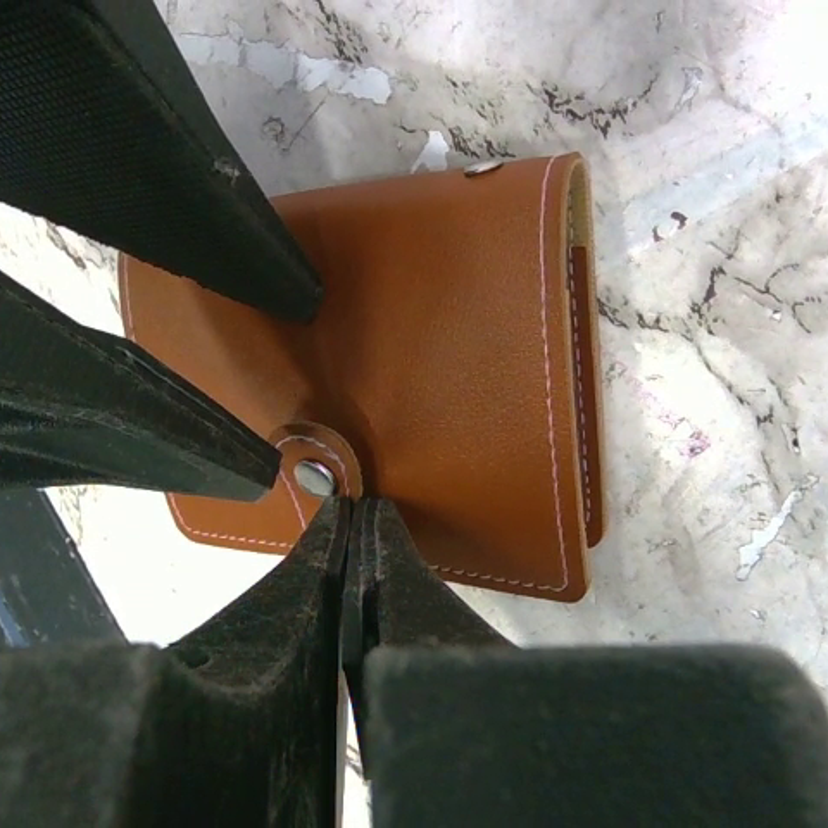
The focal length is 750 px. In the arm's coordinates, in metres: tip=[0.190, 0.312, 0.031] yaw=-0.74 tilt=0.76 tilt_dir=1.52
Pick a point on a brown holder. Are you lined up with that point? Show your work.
Brown holder: pixel (426, 392)
Where the gripper would land, going straight down: (408, 477)
Gap right in the picture ≈ 0.014 m
Gap up in the picture ≈ 0.026 m
Picture right, in the arm's axes = (cos(yaw), sin(yaw)) = (cos(-0.74), sin(-0.74)) = (0.738, -0.674)
Picture up, in the arm's axes = (-sin(yaw), cos(yaw)) = (0.674, 0.738)
Move = gap right * picture right + gap up * picture up = 0.014 * (0.738, -0.674) + 0.026 * (0.674, 0.738) = (0.028, 0.010) m
Target = tip + move = (0.190, 0.312) + (0.028, 0.010) = (0.218, 0.322) m
Length of the move = sqrt(0.028^2 + 0.010^2) = 0.030 m
Lined up (within 0.02 m)? 0.030 >= 0.02, so no
